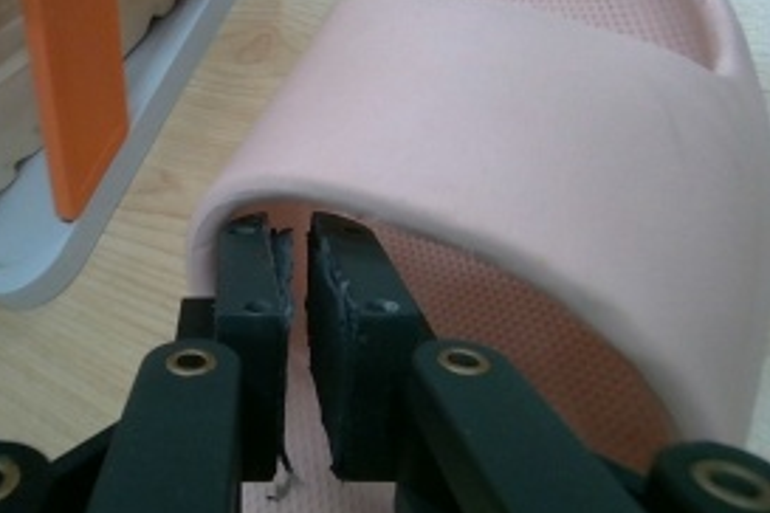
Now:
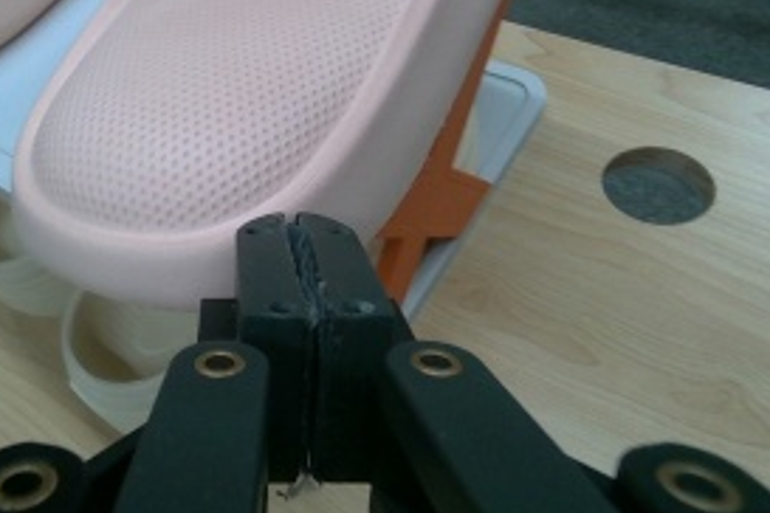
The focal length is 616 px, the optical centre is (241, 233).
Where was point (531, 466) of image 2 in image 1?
on the gripper
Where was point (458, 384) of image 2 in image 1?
on the gripper
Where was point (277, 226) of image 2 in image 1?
moved
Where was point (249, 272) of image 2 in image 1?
on the gripper
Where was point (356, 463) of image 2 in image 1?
on the gripper
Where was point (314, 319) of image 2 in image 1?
on the gripper
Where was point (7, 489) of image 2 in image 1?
on the gripper
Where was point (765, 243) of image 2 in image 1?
out of view
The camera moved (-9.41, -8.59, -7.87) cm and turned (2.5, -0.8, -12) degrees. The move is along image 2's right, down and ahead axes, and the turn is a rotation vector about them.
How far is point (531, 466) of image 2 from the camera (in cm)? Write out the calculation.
In image 1: it moves with the camera, so can't triangulate
Estimated depth ~ 5.5 cm
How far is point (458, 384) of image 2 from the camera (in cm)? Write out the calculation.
In image 1: it moves with the camera, so can't triangulate
Estimated depth ~ 6.7 cm
